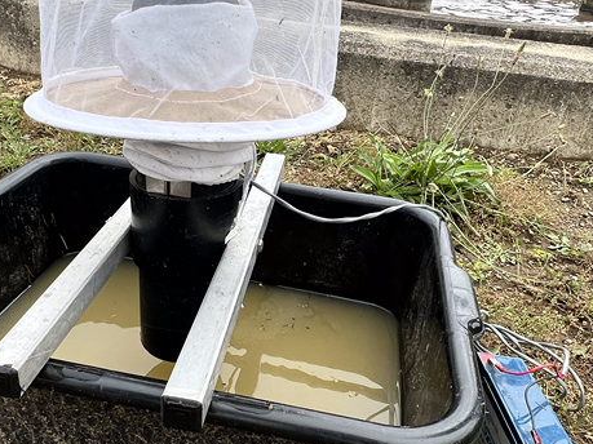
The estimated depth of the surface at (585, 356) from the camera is 74 centimeters.
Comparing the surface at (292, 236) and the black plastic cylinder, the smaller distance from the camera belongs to the black plastic cylinder.
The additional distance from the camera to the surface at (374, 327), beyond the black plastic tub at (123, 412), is 26 centimeters.
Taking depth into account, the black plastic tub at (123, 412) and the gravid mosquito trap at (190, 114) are 22 centimeters apart.
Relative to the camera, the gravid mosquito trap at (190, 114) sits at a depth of 49 centimeters.
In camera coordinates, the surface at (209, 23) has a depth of 49 centimeters.
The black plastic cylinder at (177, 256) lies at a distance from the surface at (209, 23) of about 20 centimeters.
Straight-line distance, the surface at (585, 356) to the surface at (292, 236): 35 centimeters.
